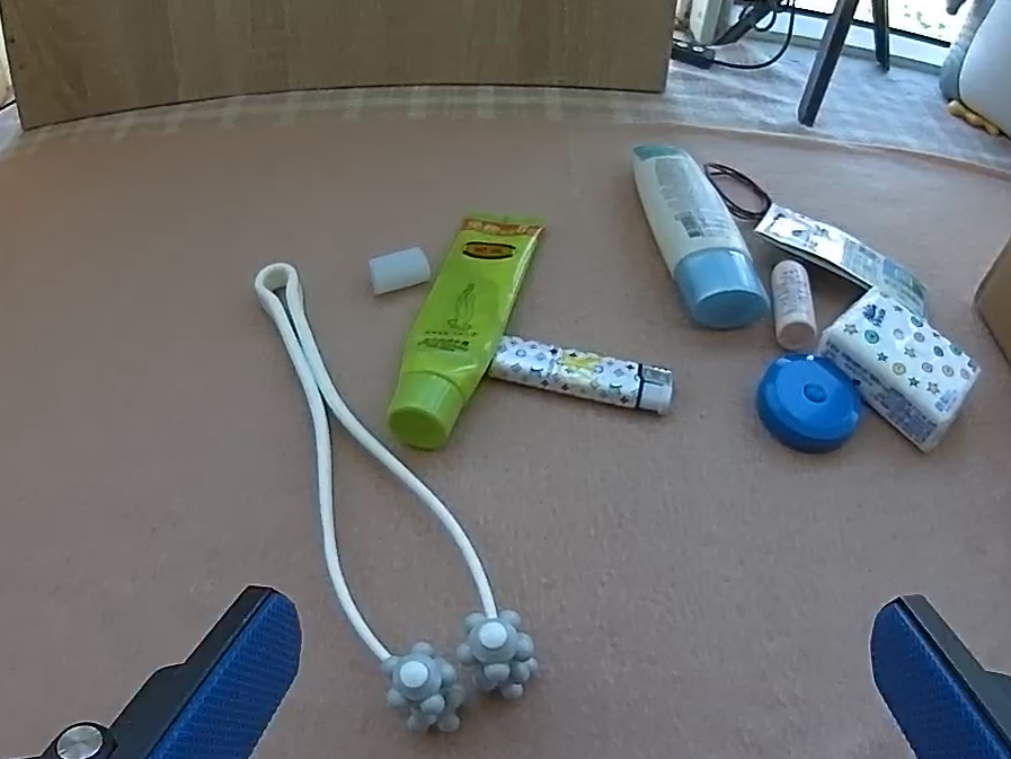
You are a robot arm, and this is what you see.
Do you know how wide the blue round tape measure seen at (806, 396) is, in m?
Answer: ~0.050 meters
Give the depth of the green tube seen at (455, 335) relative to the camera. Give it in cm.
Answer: ~30.5 centimeters
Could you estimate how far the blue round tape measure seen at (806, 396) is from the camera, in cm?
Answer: ~30.8 centimeters
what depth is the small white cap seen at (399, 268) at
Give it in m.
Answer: ~0.335 meters
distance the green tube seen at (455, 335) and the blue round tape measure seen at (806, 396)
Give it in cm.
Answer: ~16.1 centimeters
